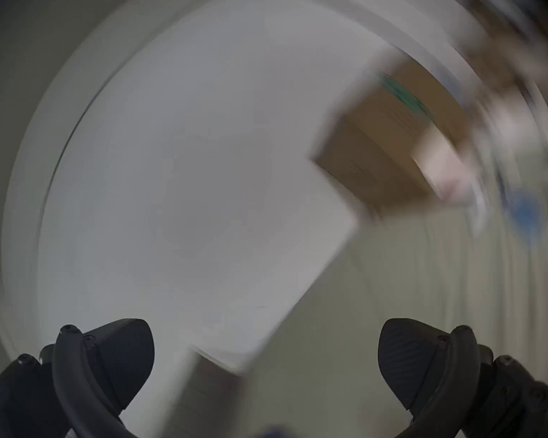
1. Hey, which is nearer the camera, the surface at <426, 319> or the surface at <171, 140>?
surface at <426, 319>
2. how far the surface at <426, 319> from the surface at <280, 98>
(in centimetres) Round it. Just the number.
137
3. In this picture, how far from the camera is the surface at <316, 199> in centimetres? Round it. Just the number.
119
4. The surface at <425, 154> vs the surface at <123, 117>: is the first one farther from the camera?
No.
5. What's the depth to the surface at <171, 393> in centimetres? Round it. Just the number.
123
6. How distant is the surface at <316, 199> from the surface at <171, 393> in centimetres? Round it. Just the number.
211
